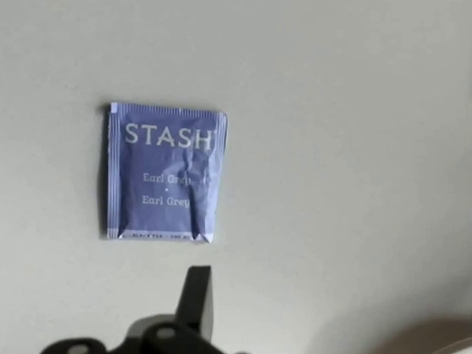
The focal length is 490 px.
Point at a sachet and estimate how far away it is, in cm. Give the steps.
Pixel: (165, 174)
Endpoints: (159, 239), (167, 106)
Size in the image = sqrt((167 - 159)^2 + (239 - 106)^2) = 133 px
True size: about 7.6 cm
Depth = focal length * true size / size in the image = 490 * 7.6 / 133 = 28.0 cm
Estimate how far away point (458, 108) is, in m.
0.306
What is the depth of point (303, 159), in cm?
29.7
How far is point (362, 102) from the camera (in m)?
0.295
